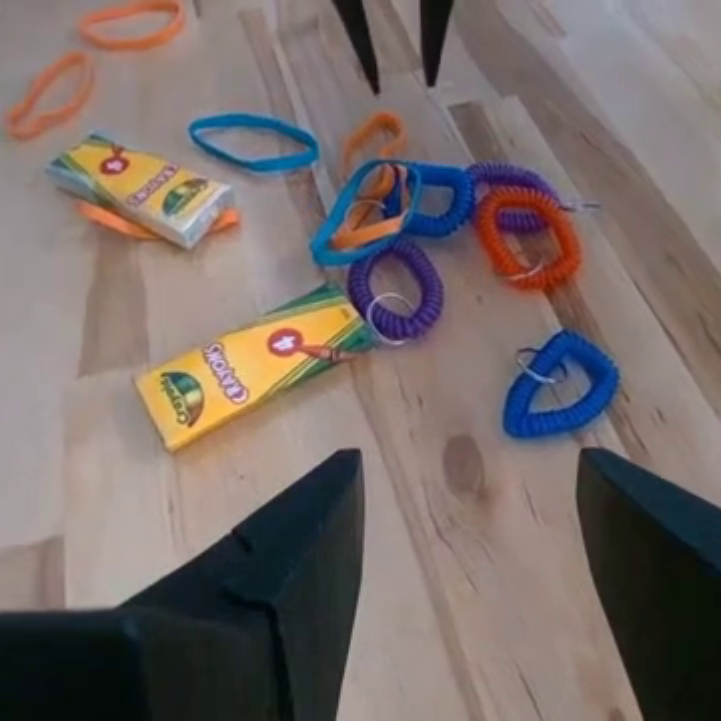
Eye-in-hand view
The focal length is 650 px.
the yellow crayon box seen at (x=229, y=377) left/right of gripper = Left.
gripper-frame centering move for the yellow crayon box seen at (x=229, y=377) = 0.091 m left and 0.046 m down.
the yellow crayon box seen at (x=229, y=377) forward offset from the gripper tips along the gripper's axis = 0.153 m.
